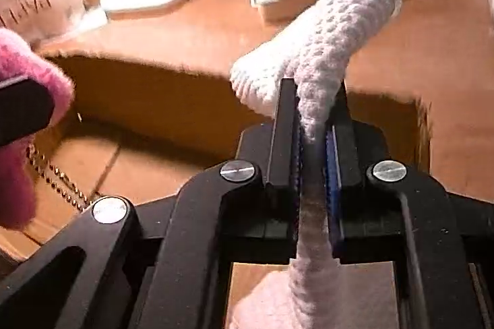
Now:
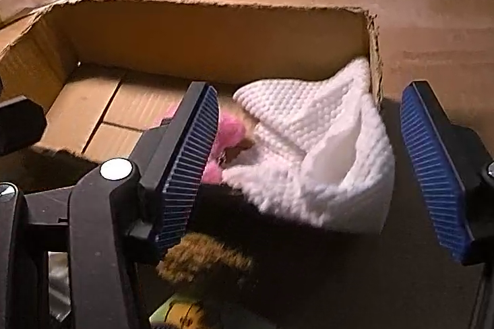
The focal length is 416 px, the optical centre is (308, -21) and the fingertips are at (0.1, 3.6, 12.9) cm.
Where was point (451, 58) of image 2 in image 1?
out of view
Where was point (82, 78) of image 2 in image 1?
[80, 137]
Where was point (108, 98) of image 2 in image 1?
[105, 165]
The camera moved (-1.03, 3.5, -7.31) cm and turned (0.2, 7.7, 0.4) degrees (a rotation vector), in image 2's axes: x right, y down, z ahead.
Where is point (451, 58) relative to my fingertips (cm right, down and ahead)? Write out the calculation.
Match in image 1: out of view, so can't triangulate
Depth ≈ 30.7 cm
Right of the camera ≈ 11.2 cm
Down from the camera ≈ 6.1 cm
Offset = (right, down, depth) − fingertips = (11.2, 6.1, 30.7) − (0.1, 3.6, 12.9) = (11.1, 2.5, 17.8) cm
Would the fingertips close on that exact spot? no
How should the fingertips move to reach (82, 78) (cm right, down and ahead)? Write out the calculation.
Match in image 1: (80, 137)
Lens distortion: too large to triangulate
Depth ≈ 30.9 cm
Right of the camera ≈ -19.2 cm
Down from the camera ≈ 8.4 cm
Offset = (right, down, depth) − fingertips = (-19.2, 8.4, 30.9) − (0.1, 3.6, 12.9) = (-19.3, 4.8, 18.0) cm
Would the fingertips close on that exact spot? no
